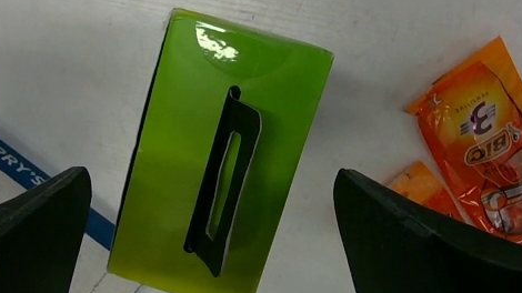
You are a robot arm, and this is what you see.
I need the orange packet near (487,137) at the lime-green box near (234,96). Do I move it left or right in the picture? left
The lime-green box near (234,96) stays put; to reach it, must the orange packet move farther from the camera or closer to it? closer
